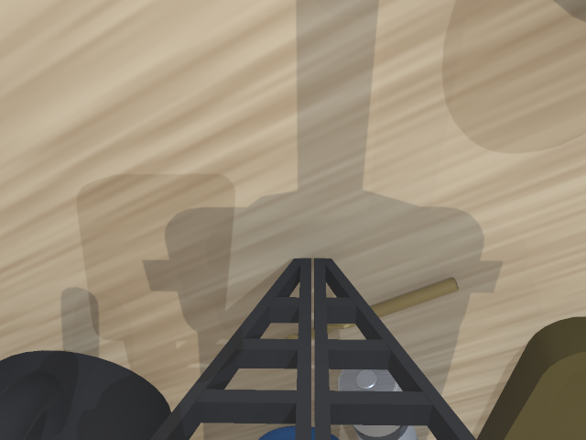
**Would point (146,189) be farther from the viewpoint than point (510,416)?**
No

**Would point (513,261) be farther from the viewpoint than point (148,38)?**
Yes

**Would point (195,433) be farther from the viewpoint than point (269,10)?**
Yes

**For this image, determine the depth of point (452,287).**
129 mm

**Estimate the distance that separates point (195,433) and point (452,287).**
114 mm

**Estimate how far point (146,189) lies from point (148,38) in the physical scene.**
36 mm

